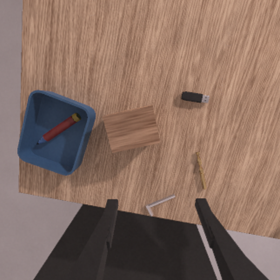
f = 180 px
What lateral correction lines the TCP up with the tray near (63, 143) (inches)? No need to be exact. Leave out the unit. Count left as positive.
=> +6
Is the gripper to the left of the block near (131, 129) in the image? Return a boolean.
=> False
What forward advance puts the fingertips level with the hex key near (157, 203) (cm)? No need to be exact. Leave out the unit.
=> 16
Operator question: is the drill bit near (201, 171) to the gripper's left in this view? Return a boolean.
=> False
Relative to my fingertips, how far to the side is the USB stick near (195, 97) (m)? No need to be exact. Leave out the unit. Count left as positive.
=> -0.07
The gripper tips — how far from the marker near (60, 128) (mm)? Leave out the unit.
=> 235
